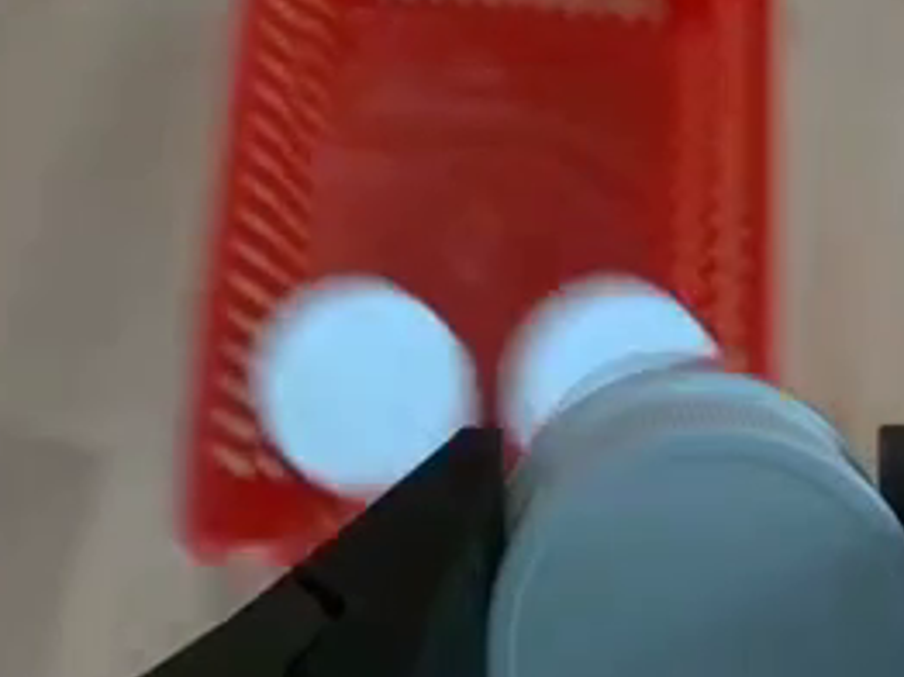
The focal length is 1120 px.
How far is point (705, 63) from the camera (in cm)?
28.0
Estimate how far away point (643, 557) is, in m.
0.08
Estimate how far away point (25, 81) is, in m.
0.28
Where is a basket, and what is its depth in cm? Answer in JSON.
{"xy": [502, 132], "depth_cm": 28.6}
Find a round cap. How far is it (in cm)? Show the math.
Pixel: (364, 374)
Edges: (274, 445), (437, 316)
Span in the image = sqrt((437 - 274)**2 + (445 - 316)**2) = 208 px
Actual span ~ 3.7 cm
Depth = focal length * actual span / span in the image = 1120 * 3.7 / 208 = 19.9 cm
